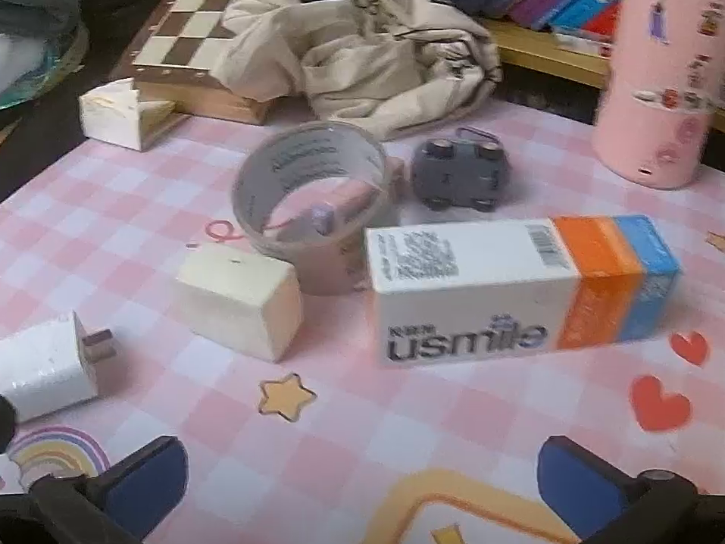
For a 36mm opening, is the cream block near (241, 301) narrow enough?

No

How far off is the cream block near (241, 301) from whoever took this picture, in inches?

Depth: 9.5in.

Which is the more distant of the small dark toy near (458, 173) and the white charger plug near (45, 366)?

The small dark toy, by depth.

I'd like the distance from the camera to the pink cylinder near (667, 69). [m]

About 0.304m from the camera.

